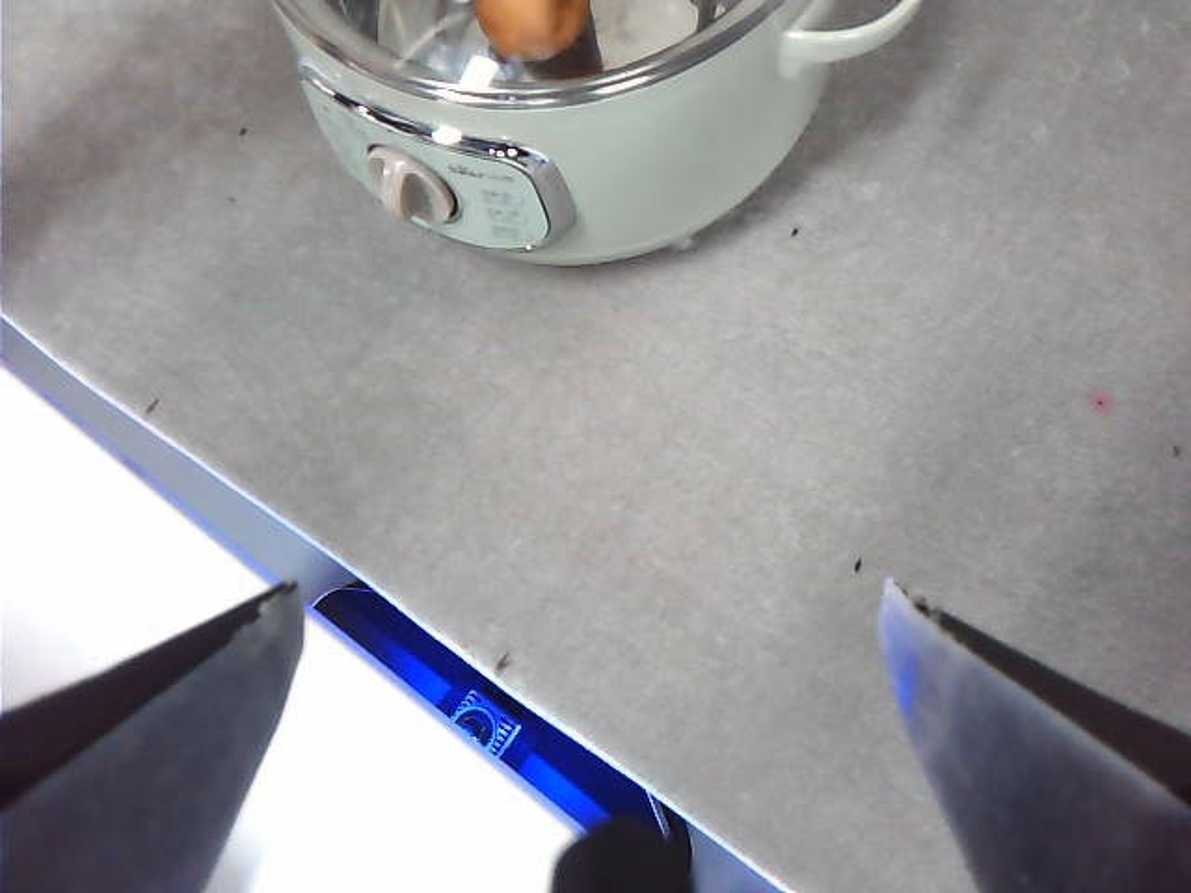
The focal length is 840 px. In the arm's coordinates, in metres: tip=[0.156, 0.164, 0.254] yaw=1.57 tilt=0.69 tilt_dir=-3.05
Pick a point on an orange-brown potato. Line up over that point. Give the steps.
Orange-brown potato: pixel (527, 28)
Going straight down, the gripper lands at: (649, 678)
Error right in the image ≈ -0.048 m
Error up in the image ≈ 0.268 m
Image right, in the arm's axes = (cos(yaw), sin(yaw)) = (cos(1.57), sin(1.57)) = (0.001, 1.000)
Image up, in the arm's axes = (-sin(yaw), cos(yaw)) = (-1.000, 0.001)
Move = error right × image right + error up × image up = -0.048 × (0.001, 1.000) + 0.268 × (-1.000, 0.001) = (-0.268, -0.048) m
New position = tip + move = (0.156, 0.164) + (-0.268, -0.048) = (-0.112, 0.116) m
Length of the move = √((-0.268)² + (-0.048)²) = 0.272 m
Already lined up (within 0.02 m)? 0.272 ≥ 0.02, so no
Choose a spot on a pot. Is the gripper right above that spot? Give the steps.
Pot: pixel (598, 153)
Going straight down, the gripper lands at: (649, 678)
Error right in the image ≈ -0.015 m
Error up in the image ≈ 0.189 m
Image right, in the arm's axes = (cos(yaw), sin(yaw)) = (cos(1.57), sin(1.57)) = (0.001, 1.000)
Image up, in the arm's axes = (-sin(yaw), cos(yaw)) = (-1.000, 0.001)
Move = error right × image right + error up × image up = -0.015 × (0.001, 1.000) + 0.189 × (-1.000, 0.001) = (-0.189, -0.015) m
New position = tip + move = (0.156, 0.164) + (-0.189, -0.015) = (-0.033, 0.149) m
Length of the move = √((-0.189)² + (-0.015)²) = 0.190 m
Lined up (within 0.02 m)? 0.190 ≥ 0.02, so no
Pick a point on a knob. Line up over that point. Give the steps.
Knob: pixel (412, 190)
Going straight down, the gripper lands at: (649, 678)
Error right in the image ≈ -0.091 m
Error up in the image ≈ 0.185 m
Image right, in the arm's axes = (cos(yaw), sin(yaw)) = (cos(1.57), sin(1.57)) = (0.001, 1.000)
Image up, in the arm's axes = (-sin(yaw), cos(yaw)) = (-1.000, 0.001)
Move = error right × image right + error up × image up = -0.091 × (0.001, 1.000) + 0.185 × (-1.000, 0.001) = (-0.185, -0.091) m
New position = tip + move = (0.156, 0.164) + (-0.185, -0.091) = (-0.029, 0.073) m
Length of the move = √((-0.185)² + (-0.091)²) = 0.206 m
Already lined up (within 0.02 m)? 0.206 ≥ 0.02, so no
